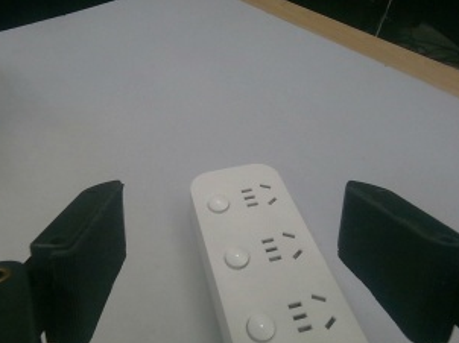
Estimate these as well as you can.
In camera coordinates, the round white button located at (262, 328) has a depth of 171 mm.
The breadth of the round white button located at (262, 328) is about 14 mm.
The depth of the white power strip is 175 mm.
